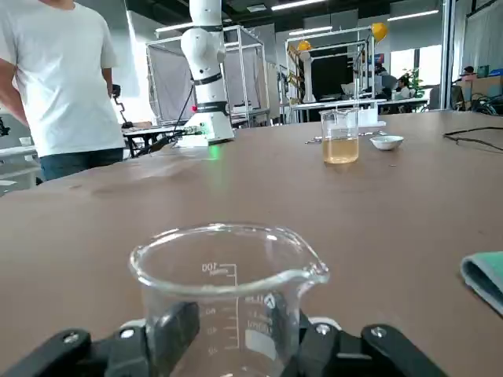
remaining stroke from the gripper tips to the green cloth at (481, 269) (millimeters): 31
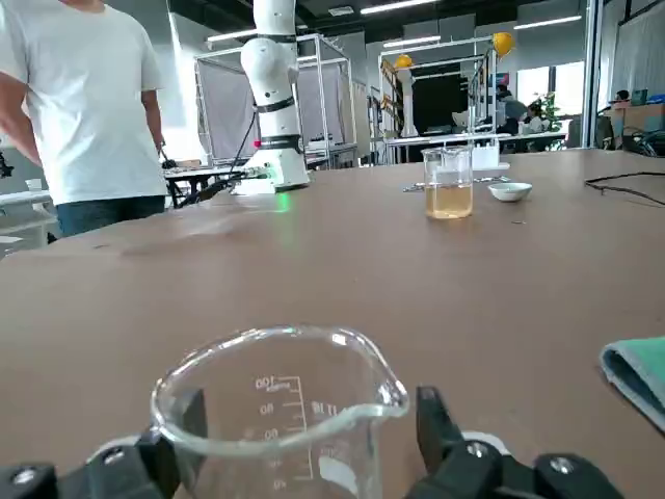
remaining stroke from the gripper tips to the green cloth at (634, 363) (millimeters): 31
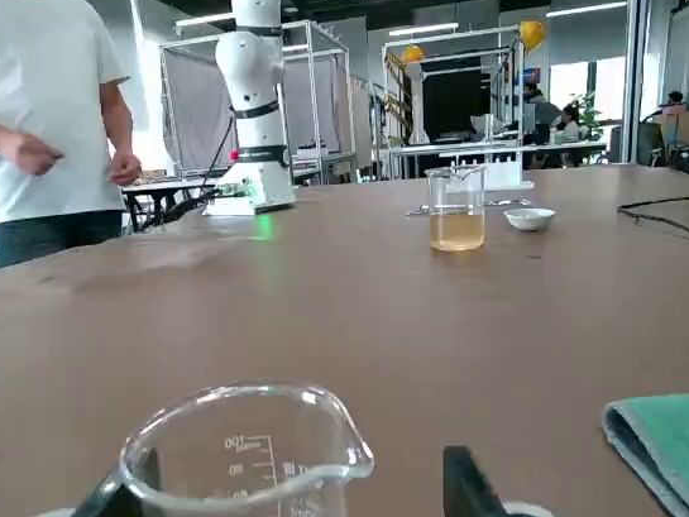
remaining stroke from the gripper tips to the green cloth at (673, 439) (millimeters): 45
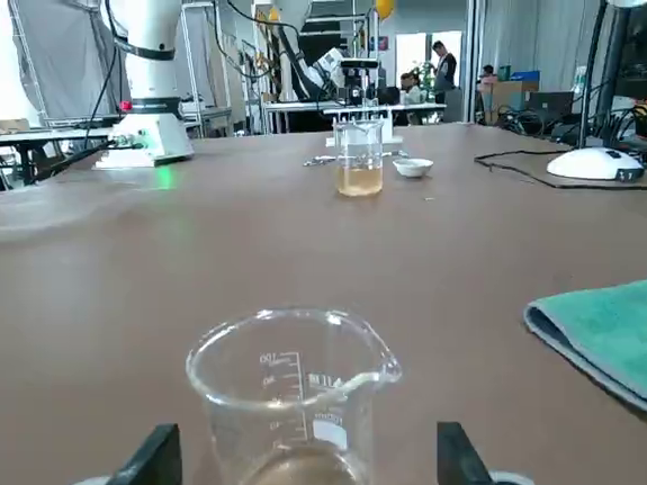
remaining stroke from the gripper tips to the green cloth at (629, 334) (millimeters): 88
